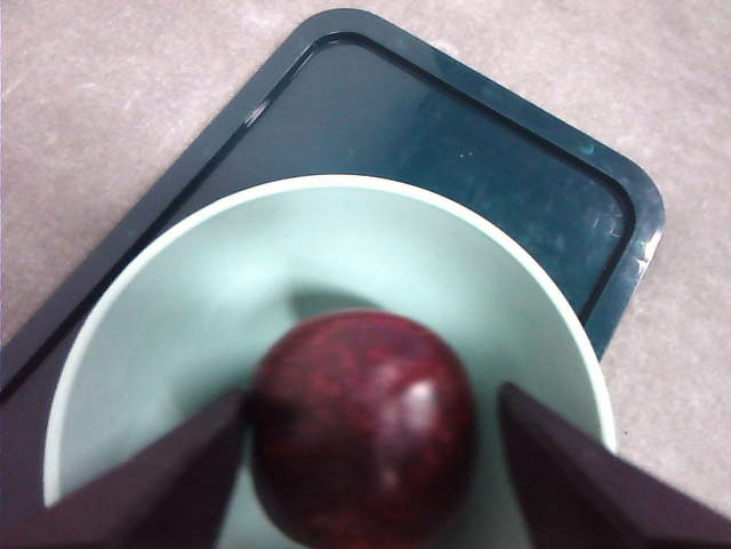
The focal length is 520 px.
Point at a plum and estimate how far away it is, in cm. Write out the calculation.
Pixel: (363, 429)
Edge pixels: (251, 430), (476, 430)
Size in the image = 476 − 251 = 225 px
Real size ≈ 4.9 cm
Distance = focal length × real size / size in the image = 520 × 4.9 / 225 = 11.3 cm
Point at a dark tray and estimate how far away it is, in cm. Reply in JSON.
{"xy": [458, 138], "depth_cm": 20.4}
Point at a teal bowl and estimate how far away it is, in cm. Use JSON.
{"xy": [230, 285], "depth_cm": 14.7}
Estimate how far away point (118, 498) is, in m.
0.078
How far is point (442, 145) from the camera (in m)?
0.202
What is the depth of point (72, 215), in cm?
18.6
